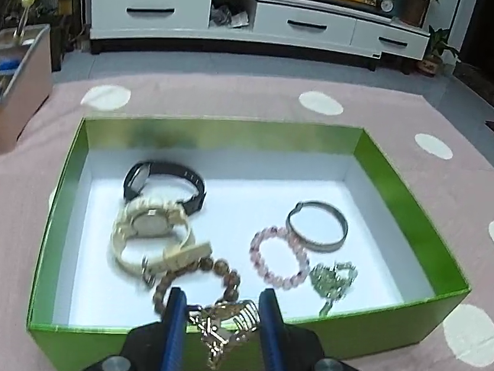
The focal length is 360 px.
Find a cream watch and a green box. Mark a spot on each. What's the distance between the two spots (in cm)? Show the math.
Cream watch: at (143, 218), depth ≈ 28.0 cm
Green box: at (251, 146), depth ≈ 34.4 cm
Offset in the image plane ≈ 11.2 cm
Depth offset = 34.4 − 28.0 = 6.4 cm
Distance = √(offset in the image plane² + depth offset²) = √(11.2² + 6.4²) = 12.9 cm
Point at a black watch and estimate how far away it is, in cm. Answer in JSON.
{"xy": [139, 170], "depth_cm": 31.8}
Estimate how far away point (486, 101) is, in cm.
215.9
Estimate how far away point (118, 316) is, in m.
0.24
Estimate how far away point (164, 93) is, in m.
0.49
